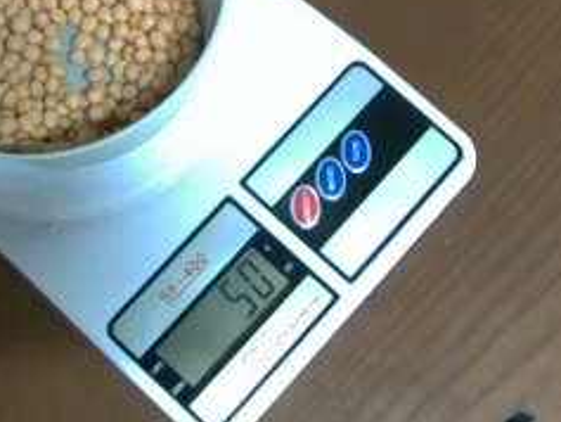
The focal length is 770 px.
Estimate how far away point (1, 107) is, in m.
0.275
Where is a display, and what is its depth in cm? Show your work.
Pixel: (244, 290)
Opposite edges: (173, 366), (272, 264)
Size in the image = sqrt((272 - 173)**2 + (366 - 264)**2) = 142 px
Real size ~ 5.2 cm
Depth = focal length * real size / size in the image = 770 * 5.2 / 142 = 28.2 cm
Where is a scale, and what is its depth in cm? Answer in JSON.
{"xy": [209, 233], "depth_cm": 28.5}
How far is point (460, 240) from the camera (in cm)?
29.7
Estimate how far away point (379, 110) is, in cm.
29.3
